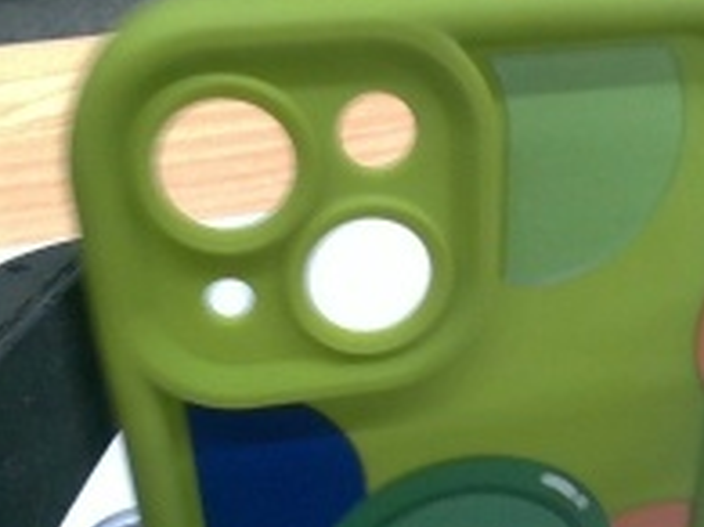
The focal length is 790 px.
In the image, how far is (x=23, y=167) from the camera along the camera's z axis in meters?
0.257

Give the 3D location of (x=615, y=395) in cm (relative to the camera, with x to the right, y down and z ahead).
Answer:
(2.7, 1.3, 7.8)

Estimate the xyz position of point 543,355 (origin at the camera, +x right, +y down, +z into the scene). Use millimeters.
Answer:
(19, 9, 75)

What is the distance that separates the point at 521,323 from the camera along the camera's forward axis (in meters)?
0.073

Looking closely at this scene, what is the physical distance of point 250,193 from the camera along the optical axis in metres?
0.251

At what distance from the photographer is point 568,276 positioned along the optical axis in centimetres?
8.1

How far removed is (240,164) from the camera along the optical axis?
0.848 feet

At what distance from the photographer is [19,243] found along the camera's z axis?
24.1 centimetres

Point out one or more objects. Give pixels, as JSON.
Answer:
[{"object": "green phone case", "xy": [445, 319]}]

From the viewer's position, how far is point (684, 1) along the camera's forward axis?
0.063 meters

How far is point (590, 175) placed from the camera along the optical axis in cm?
7.5
